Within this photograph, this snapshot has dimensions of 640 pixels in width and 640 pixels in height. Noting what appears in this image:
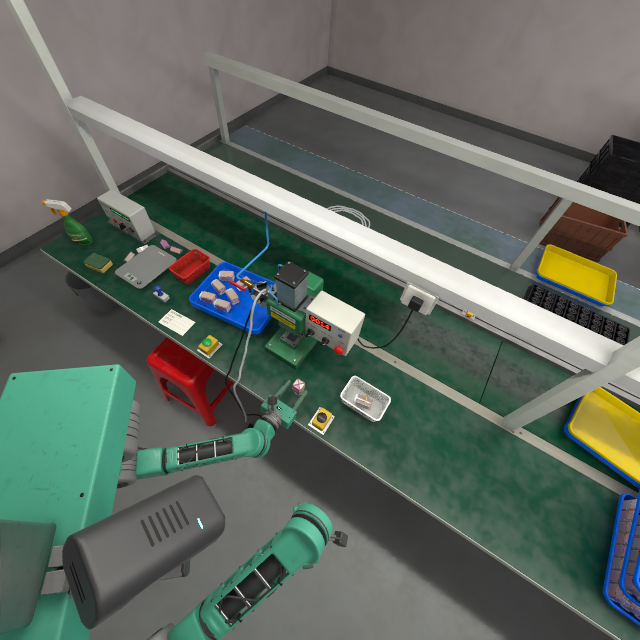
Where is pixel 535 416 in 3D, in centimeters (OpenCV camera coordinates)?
(68.7, 30.8, 105.7)

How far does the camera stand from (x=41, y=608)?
0.41 m

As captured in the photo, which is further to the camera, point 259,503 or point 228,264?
point 259,503

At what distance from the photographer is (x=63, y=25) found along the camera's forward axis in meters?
2.06

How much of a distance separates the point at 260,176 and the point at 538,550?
2.06 m

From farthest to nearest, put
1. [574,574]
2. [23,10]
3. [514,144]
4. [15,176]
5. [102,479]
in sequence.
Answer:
[514,144] → [15,176] → [23,10] → [574,574] → [102,479]

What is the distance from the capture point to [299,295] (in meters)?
1.02

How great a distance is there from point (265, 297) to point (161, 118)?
107.83 inches

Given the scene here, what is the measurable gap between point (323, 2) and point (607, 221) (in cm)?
391.2

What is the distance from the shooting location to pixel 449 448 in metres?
1.14

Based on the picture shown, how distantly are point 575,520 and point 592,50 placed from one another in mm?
4208

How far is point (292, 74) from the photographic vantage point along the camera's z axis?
4.03 metres

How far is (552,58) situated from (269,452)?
14.767 ft

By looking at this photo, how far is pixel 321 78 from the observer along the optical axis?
4516 mm

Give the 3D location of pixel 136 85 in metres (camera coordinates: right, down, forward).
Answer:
(-1.431, -1.829, 2.584)

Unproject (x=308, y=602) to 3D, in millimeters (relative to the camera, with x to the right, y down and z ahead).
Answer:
(-51, 1252, 1468)

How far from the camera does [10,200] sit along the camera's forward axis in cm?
225.4

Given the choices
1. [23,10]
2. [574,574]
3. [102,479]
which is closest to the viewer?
[102,479]

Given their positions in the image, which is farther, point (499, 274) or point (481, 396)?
point (499, 274)

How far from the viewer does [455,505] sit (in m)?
1.05

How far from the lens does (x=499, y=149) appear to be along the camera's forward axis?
147.93 inches

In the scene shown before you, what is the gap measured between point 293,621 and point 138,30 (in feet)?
12.31

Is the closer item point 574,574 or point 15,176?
point 574,574
